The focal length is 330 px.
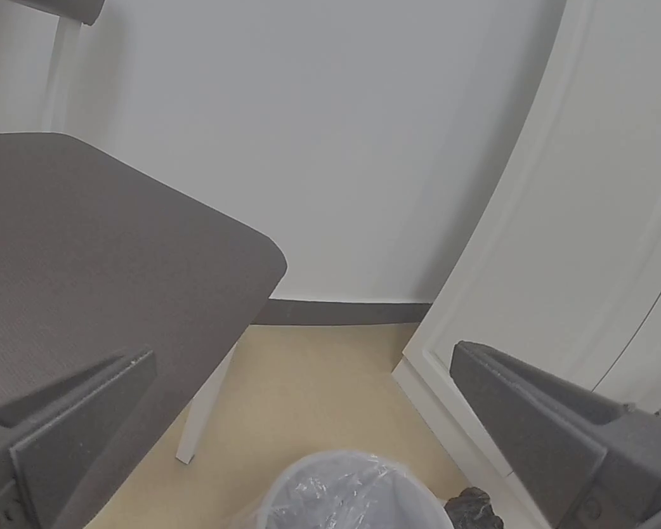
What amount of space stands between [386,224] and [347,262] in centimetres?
14.7

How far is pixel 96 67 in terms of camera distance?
403 mm

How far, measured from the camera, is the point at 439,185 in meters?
0.90

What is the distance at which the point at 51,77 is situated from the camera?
0.985ft

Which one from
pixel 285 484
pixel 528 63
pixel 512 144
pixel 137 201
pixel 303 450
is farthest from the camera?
pixel 512 144

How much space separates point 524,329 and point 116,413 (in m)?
0.71

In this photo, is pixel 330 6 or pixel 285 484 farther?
pixel 330 6

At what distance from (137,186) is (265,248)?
0.511ft

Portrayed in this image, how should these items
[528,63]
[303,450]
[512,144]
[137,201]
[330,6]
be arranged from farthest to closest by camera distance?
1. [512,144]
2. [528,63]
3. [303,450]
4. [330,6]
5. [137,201]

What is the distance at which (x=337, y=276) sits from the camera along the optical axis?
36.54 inches

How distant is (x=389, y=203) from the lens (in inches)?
33.87

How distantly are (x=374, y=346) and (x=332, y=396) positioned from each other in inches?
11.11

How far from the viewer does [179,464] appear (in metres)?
0.49

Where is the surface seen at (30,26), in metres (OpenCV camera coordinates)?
(-0.483, -0.353, 0.304)

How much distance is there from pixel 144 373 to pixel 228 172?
59.3 centimetres

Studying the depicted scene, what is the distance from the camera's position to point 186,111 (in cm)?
51.8

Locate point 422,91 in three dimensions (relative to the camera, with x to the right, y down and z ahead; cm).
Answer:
(23.0, -40.3, 70.7)

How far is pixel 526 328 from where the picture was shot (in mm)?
624

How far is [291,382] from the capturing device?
77.7 centimetres

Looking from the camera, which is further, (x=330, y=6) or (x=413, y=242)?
(x=413, y=242)

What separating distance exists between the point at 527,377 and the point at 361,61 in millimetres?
690

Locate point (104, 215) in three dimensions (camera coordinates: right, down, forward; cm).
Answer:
(-19.1, -3.4, 24.0)
